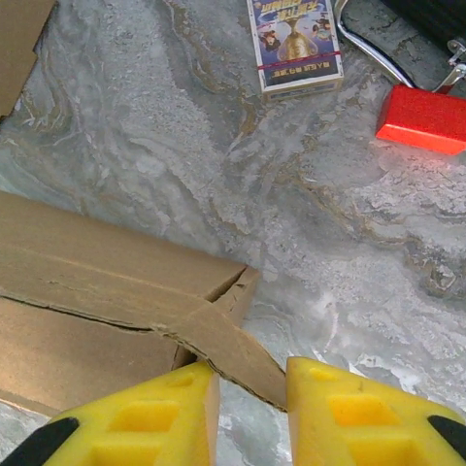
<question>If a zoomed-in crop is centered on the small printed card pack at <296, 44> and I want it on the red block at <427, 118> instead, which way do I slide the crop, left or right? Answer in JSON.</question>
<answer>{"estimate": "right"}</answer>
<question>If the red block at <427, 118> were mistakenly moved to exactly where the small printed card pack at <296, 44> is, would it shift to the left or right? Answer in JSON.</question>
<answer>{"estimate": "left"}</answer>
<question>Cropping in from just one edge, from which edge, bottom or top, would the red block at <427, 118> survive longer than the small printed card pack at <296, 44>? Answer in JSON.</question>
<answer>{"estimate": "top"}</answer>
